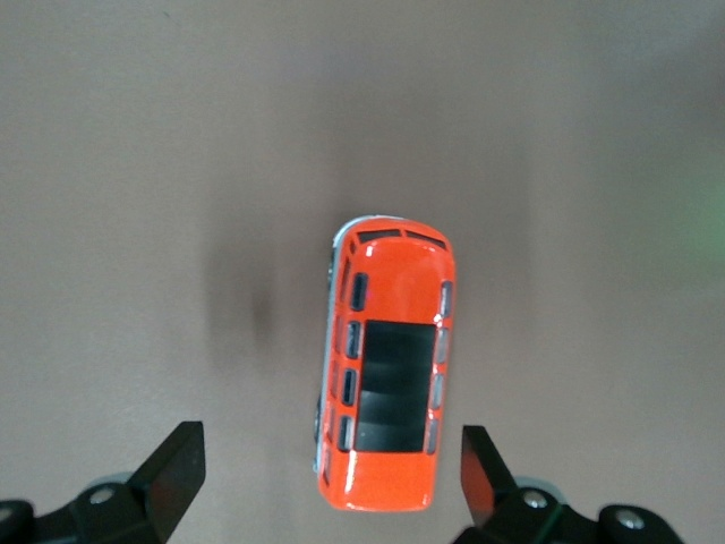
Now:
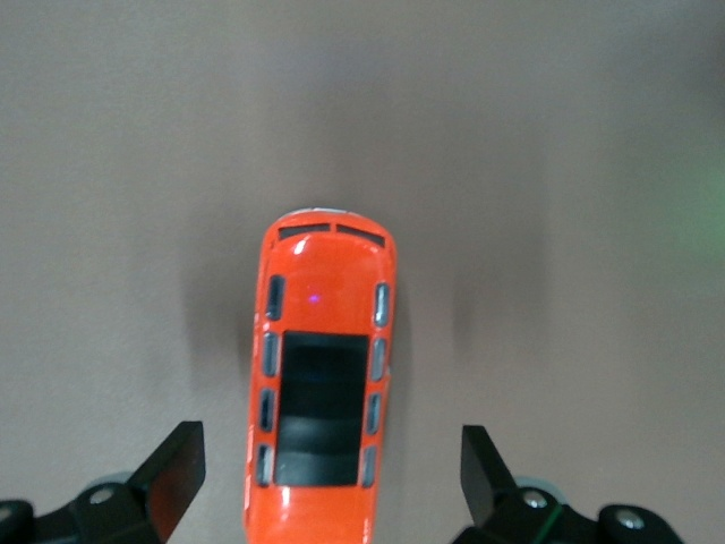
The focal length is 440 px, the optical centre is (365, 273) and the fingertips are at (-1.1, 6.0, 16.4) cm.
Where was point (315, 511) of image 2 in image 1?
[387, 473]
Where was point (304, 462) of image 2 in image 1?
[379, 432]
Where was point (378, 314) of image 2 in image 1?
[442, 307]
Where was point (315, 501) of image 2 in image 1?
[387, 465]
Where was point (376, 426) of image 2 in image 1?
[439, 402]
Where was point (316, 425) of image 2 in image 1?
[390, 400]
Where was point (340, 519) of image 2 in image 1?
[407, 480]
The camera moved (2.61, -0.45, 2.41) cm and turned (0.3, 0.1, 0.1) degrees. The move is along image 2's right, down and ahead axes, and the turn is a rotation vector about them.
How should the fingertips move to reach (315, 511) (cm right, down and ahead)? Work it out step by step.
In image 1: (387, 473)
Lens distortion: small
With the camera's turn undone = (387, 473) rotated by (-0.3, -0.1, -0.1) degrees = (387, 476)
Parallax in x = 387 − 315 = 72 px
Pixels from centre = 387 − 365 = 22 px
Depth = (focal length × move right − pixels from centre × move ahead) ÷ parallax = (440 × 2.61 − 22 × 2.41) ÷ 72 = (1148.4 − 53.02) ÷ 72 = 1095.38 ÷ 72 = 15.2 cm
Right of the camera = (x − centre x) × depth ÷ focal length = (315 − 365) × 15.2 ÷ 440 = -1.7 cm
Down from the camera = (y − centre y) × depth ÷ focal length = (511 − 273) × 15.2 ÷ 440 = 8.2 cm
From the fingertips = (right, down, depth) − fingertips = (-1.7, 8.2, 15.2) − (-1.1, 6.0, 16.4) = (-0.6, 2.2, -1.2) cm
Between the fingers? no
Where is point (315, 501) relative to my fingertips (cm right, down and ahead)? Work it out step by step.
In image 1: (387, 465)
Lens distortion: small
With the camera's turn undone = (387, 465) rotated by (-0.3, -0.1, -0.1) degrees = (387, 468)
Parallax in x = 387 − 315 = 72 px
Pixels from centre = 387 − 365 = 22 px
Depth = (focal length × move right − pixels from centre × move ahead) ÷ parallax = (440 × 2.61 − 22 × 2.41) ÷ 72 = (1148.4 − 53.02) ÷ 72 = 1095.38 ÷ 72 = 15.2 cm
Right of the camera = (x − centre x) × depth ÷ focal length = (315 − 365) × 15.2 ÷ 440 = -1.7 cm
Down from the camera = (y − centre y) × depth ÷ focal length = (501 − 273) × 15.2 ÷ 440 = 7.9 cm
From the fingertips = (right, down, depth) − fingertips = (-1.7, 7.9, 15.2) − (-1.1, 6.0, 16.4) = (-0.6, 1.9, -1.2) cm
Between the fingers? no
